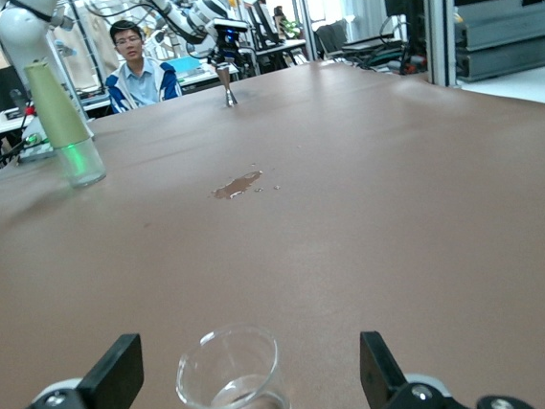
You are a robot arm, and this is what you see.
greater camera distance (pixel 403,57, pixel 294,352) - Pixel 403,57
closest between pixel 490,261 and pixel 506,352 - Pixel 506,352
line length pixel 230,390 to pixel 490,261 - 211 millimeters
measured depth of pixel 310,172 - 521 millimeters
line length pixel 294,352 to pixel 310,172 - 314 millimeters
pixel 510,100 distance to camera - 611 millimeters
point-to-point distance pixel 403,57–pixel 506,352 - 1021 millimeters
